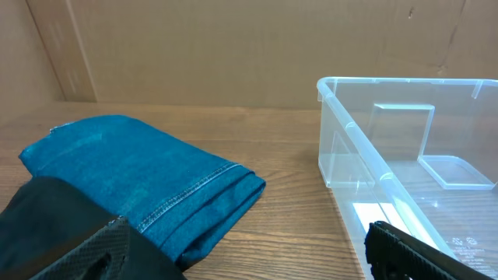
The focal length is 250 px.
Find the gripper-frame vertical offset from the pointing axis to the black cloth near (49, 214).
You'd move 91 mm down.
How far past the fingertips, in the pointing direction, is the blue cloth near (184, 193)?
Estimated 160 mm.
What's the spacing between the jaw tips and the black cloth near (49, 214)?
That's about 232 mm.
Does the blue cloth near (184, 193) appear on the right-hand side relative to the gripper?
No
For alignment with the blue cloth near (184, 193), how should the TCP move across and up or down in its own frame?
Shift 75 mm left and 108 mm down.
